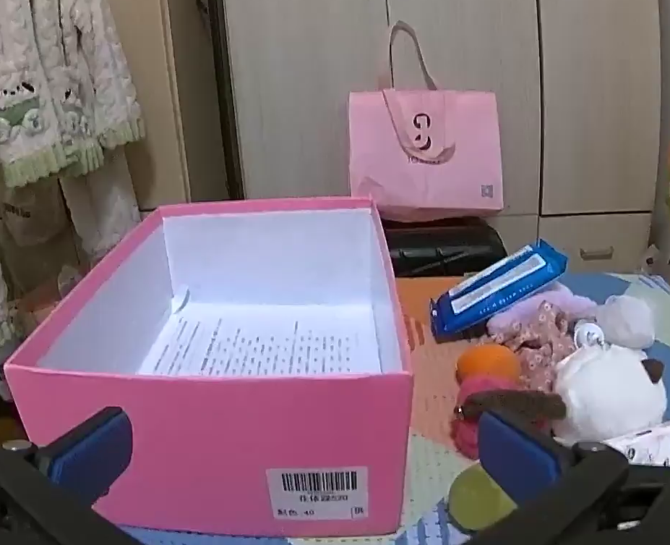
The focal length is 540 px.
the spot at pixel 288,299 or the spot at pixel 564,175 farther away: spot at pixel 564,175
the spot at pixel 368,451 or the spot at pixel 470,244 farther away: spot at pixel 470,244
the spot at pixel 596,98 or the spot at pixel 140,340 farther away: spot at pixel 596,98
